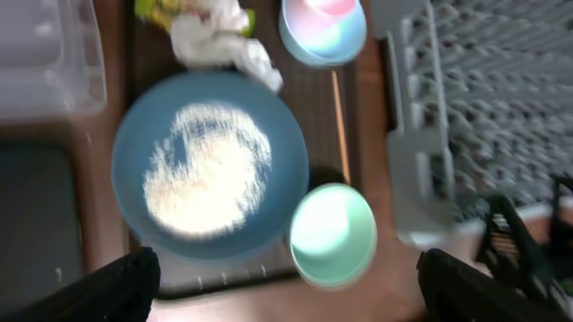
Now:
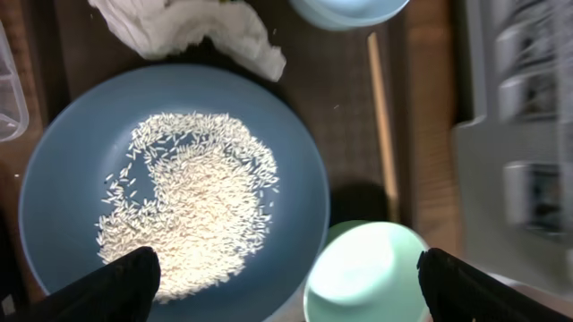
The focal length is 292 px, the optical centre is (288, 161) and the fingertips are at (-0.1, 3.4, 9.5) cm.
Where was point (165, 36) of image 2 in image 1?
[209, 56]
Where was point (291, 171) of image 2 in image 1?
[282, 152]
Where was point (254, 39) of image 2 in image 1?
[263, 64]
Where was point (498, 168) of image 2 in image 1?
[413, 159]
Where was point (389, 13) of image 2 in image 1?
[347, 57]
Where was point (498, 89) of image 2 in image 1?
[409, 107]
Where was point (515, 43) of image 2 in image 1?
[418, 84]
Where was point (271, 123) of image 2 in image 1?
[271, 118]
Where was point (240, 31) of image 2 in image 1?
[255, 58]
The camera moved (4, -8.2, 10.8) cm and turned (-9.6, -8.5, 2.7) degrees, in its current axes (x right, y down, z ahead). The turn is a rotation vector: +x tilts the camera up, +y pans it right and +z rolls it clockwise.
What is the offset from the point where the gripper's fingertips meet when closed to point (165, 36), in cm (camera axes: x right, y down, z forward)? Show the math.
Match in image 1: (209, 56)
Lens distortion: small
Corrected for the turn = (209, 56) rotated by (9.6, 8.5, -2.7) degrees = (244, 4)
Shift in x = 244 − 165 = 79 px
Pixels from centre = 244 − 288 = -44 px
Depth = (focal length × move right − pixels from centre × move ahead) / shift = (292 × 4 − (-44) × 10.8) / 79 = (1168 − (-475.2)) / 79 = 1643.2 / 79 = 20.8 cm
Right of the camera ≈ -8.9 cm
Down from the camera ≈ -9.0 cm
Offset = (right, down, depth) − fingertips = (-8.9, -9.0, 20.8) − (-0.1, 3.4, 9.5) = (-8.8, -12.4, 11.3) cm
Between the fingers? no
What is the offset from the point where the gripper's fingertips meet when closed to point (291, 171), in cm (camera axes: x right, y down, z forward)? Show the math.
Match in image 1: (282, 152)
Lens distortion: small
Corrected for the turn = (282, 152) rotated by (9.6, 8.5, -2.7) degrees = (324, 101)
Shift in y = 101 − 171 = -70 px
Pixels from centre = 101 − 161 = -60 px
Depth = (focal length × move down − pixels from centre × move ahead) / shift = (292 × (-8.2) − (-60) × 10.8) / (-70) = (-2394.4 − (-648)) / (-70) = -1746.4 / (-70) = 24.9 cm
Right of the camera = (x − centre x) × depth / focal length = (291 − 288) × 24.9 / 292 = 0.3 cm
Down from the camera = (y − centre y) × depth / focal length = (171 − 161) × 24.9 / 292 = 0.9 cm
Offset = (right, down, depth) − fingertips = (0.3, 0.9, 24.9) − (-0.1, 3.4, 9.5) = (0.4, -2.5, 15.4) cm
Between the fingers? no
